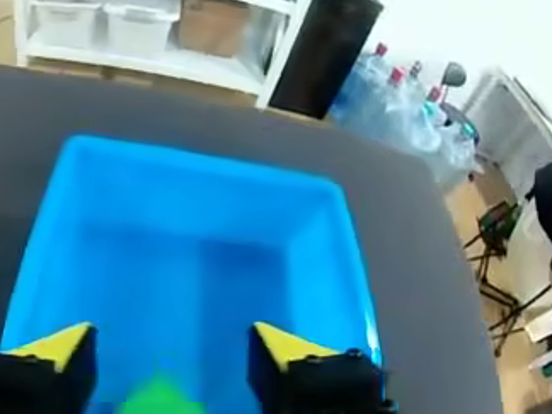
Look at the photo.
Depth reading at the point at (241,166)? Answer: 21.0 cm.
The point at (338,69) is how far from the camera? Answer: 158.8 cm.
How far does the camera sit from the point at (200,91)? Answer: 159.0 cm.
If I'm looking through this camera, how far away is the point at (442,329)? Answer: 30.4 cm.
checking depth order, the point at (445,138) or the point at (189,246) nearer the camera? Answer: The point at (189,246).
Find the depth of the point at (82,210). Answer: 20.7 cm.
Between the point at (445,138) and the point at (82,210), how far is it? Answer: 148.7 cm.
